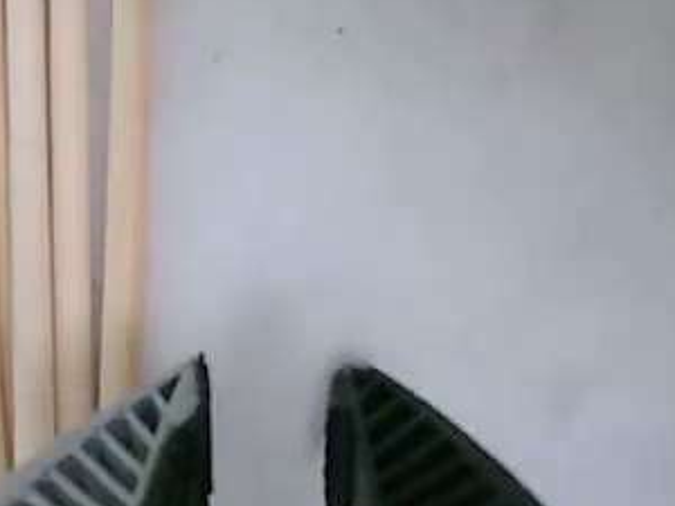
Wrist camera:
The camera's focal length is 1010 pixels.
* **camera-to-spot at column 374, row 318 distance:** 0.147 m
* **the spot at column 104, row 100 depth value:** 0.153 m
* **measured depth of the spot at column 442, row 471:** 0.112 m
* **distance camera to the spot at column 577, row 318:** 0.142 m
